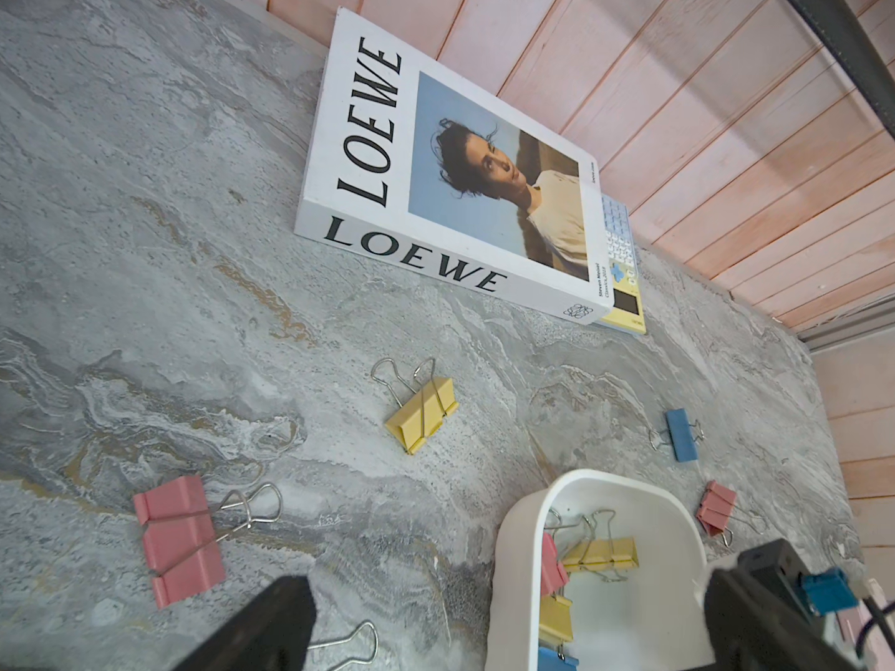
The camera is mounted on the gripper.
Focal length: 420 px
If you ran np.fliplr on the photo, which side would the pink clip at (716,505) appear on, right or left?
left
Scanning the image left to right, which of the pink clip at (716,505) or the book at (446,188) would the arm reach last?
the pink clip
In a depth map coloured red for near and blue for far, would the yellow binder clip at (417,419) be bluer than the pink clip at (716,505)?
no
